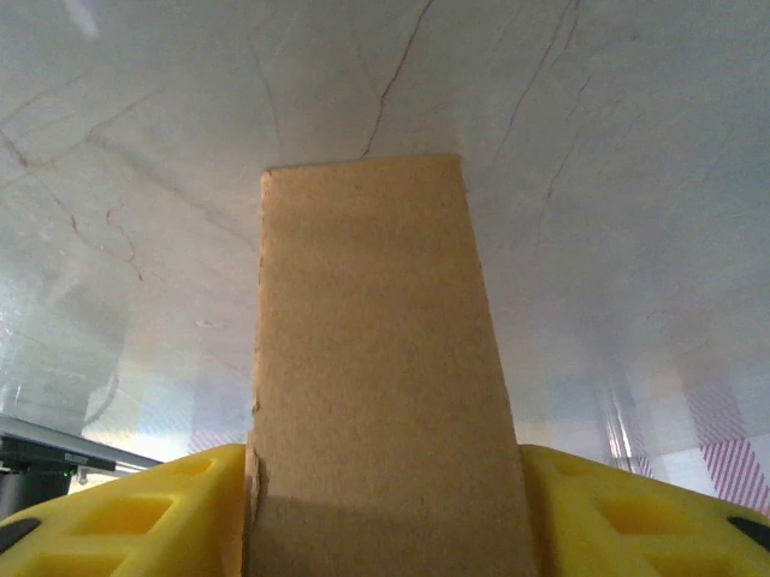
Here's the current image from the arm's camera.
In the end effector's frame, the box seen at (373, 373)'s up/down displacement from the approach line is 1 in up.
